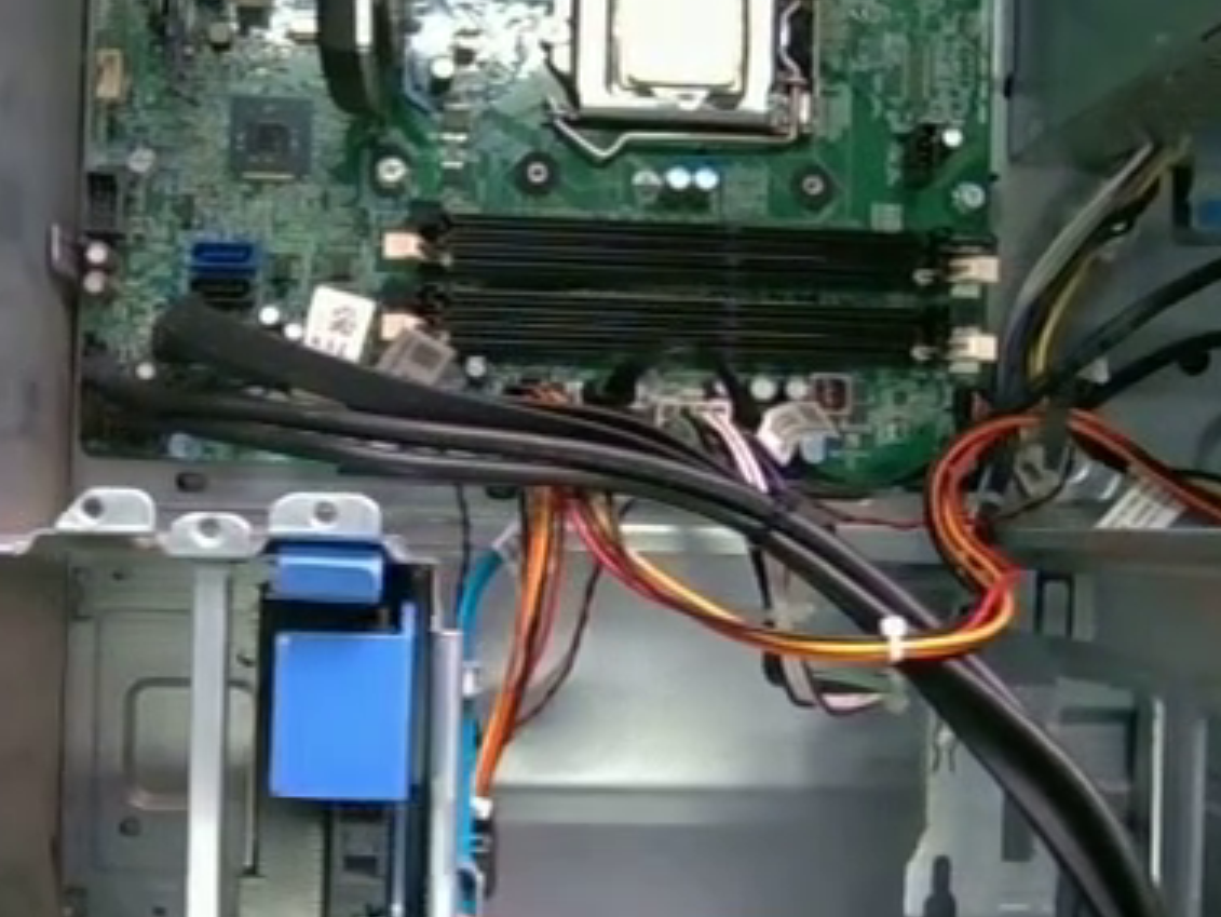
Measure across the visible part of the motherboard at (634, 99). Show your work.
Real span ~ 24.2 cm
Opposite edges: (93, 86), (990, 108)
Span in pixels = sqrt((990 - 93)**2 + (108 - 86)**2) = 897 px
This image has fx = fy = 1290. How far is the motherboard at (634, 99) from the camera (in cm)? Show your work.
Depth = focal length * real span / span in pixels = 1290 * 24.2 / 897 = 34.8 cm
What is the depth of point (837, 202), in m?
0.348
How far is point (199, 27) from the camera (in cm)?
33.9
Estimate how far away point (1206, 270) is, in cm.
32.4
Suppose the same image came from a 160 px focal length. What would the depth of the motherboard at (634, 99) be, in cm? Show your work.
Depth = focal length * real span / span in pixels = 160 * 24.2 / 897 = 4.3 cm
